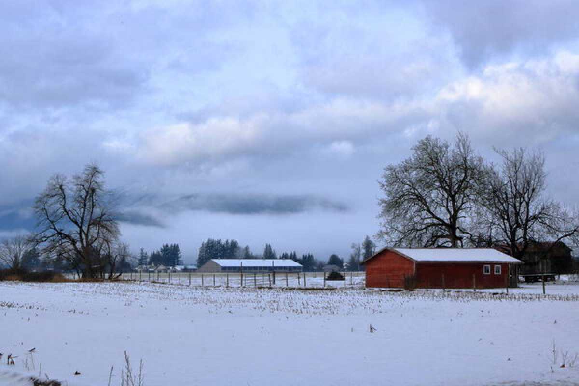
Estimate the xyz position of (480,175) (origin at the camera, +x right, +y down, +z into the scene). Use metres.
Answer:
(20.13, -1.86, 58.72)

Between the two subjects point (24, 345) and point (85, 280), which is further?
point (85, 280)

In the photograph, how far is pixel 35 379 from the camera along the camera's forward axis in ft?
32.3

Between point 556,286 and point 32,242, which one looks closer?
point 556,286

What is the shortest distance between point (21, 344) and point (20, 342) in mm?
237

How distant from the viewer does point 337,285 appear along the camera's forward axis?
5738 centimetres

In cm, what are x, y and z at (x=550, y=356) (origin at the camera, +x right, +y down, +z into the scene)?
(581, 363, 1237)

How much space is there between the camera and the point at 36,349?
12742mm

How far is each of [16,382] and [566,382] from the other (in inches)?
386

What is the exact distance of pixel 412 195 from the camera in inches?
2359

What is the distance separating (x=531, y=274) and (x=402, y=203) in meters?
30.2

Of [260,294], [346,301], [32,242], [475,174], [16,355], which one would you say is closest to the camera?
[16,355]

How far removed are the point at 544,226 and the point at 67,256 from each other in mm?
57014

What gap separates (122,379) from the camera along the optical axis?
9109 millimetres

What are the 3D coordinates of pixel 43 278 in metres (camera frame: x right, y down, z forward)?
(-28.46, 9.86, 64.44)

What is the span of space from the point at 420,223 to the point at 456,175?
6.47 metres

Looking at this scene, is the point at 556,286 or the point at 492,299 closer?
the point at 492,299

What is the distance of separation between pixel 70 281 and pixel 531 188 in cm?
5186

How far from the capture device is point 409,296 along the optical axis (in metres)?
31.5

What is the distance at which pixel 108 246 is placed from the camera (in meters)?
72.9

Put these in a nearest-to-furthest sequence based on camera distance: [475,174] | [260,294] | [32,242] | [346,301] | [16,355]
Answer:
[16,355], [346,301], [260,294], [475,174], [32,242]

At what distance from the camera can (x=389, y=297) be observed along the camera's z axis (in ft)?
102

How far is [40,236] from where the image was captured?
72.0 m
